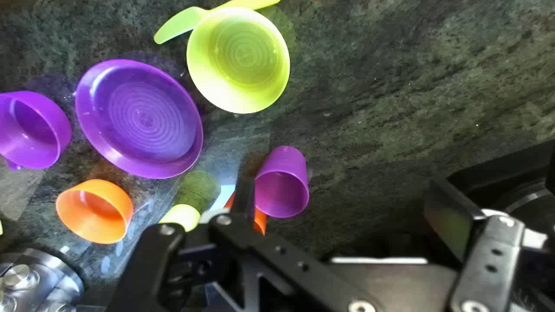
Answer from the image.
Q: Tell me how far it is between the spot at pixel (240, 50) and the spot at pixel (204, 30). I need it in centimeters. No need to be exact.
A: ~5 cm
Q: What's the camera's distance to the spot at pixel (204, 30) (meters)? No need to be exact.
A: ~0.37 m
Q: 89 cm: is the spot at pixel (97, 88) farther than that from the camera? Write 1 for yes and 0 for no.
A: 0
